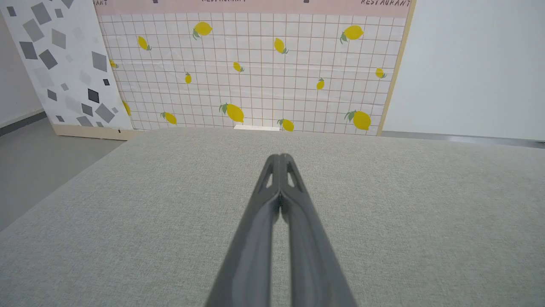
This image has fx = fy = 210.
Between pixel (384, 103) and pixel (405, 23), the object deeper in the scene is pixel (384, 103).
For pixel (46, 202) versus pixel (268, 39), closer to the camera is pixel (46, 202).
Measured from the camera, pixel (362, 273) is 0.199 meters away.
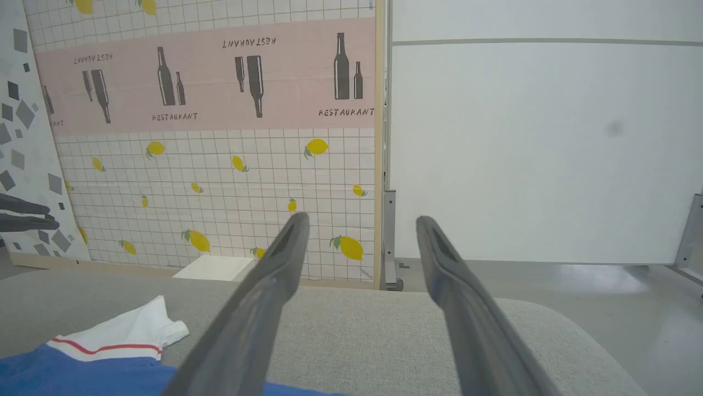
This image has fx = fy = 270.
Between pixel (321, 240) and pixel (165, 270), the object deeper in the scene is pixel (165, 270).
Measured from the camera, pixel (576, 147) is 0.978 meters away.
